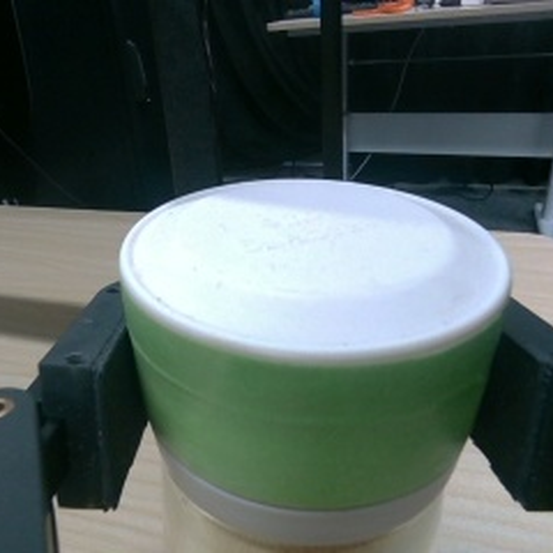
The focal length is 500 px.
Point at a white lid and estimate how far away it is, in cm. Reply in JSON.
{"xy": [314, 346], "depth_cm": 5.8}
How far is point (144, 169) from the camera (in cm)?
190.3
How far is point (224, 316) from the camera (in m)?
0.062
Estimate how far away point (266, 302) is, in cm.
6.5
